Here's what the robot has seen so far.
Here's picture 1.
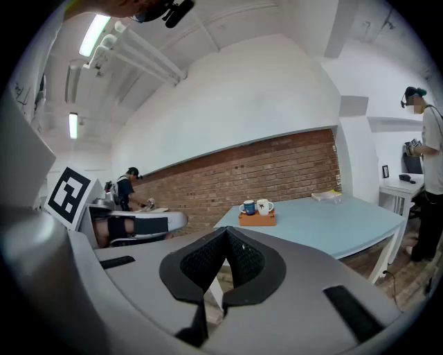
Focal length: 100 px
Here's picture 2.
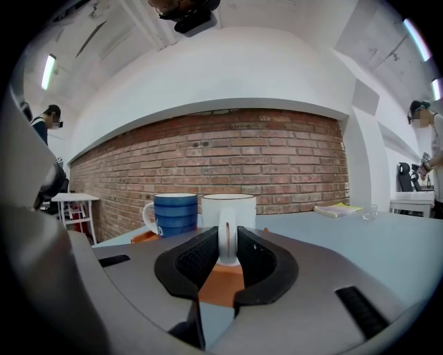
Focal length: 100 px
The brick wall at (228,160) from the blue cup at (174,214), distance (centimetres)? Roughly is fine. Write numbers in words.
fifty-one centimetres
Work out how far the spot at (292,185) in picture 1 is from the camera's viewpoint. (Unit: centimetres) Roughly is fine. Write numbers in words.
ninety-six centimetres
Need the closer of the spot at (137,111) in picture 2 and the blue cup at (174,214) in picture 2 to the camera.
the blue cup at (174,214) in picture 2
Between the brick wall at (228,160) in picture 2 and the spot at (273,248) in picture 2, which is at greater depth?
the brick wall at (228,160) in picture 2
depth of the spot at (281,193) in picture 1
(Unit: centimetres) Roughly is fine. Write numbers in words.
one hundred one centimetres
